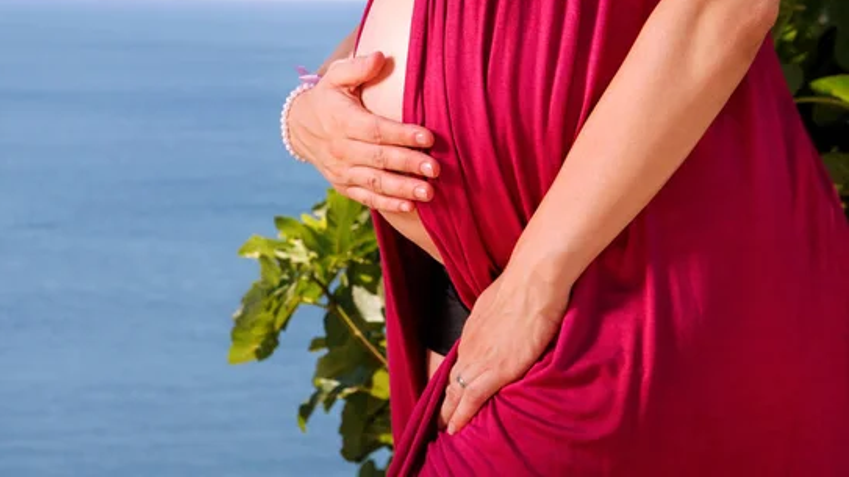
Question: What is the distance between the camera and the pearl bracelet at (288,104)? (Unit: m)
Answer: 1.65 meters

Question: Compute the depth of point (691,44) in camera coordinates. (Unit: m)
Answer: 1.35 meters

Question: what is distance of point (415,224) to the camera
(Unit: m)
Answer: 1.47 meters

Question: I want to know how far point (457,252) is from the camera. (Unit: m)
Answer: 1.45 meters

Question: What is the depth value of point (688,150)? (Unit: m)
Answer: 1.37 meters

